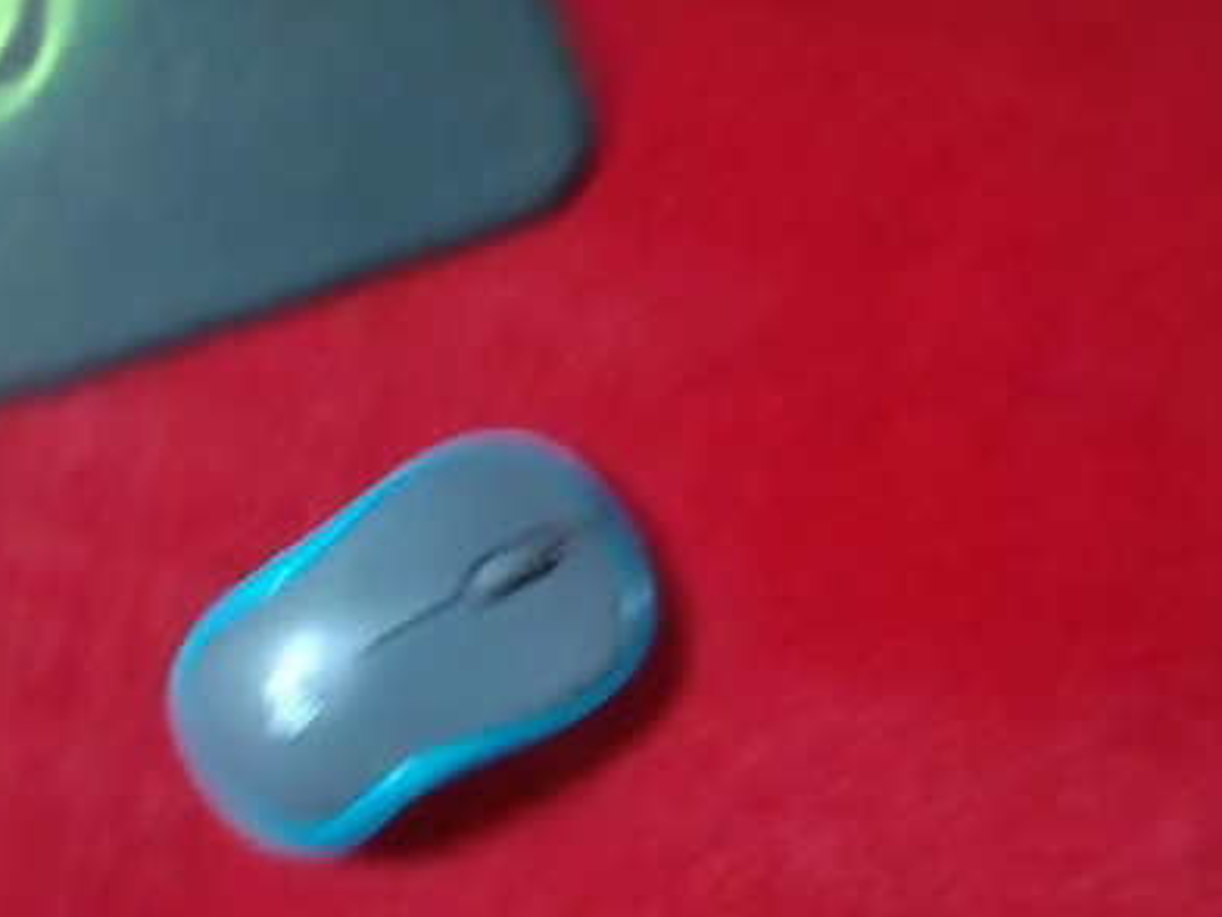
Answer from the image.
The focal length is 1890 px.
The width of the mouse seen at [469, 609] is 0.055 meters.
The estimated depth of the mouse seen at [469, 609] from the camera is 0.354 meters.
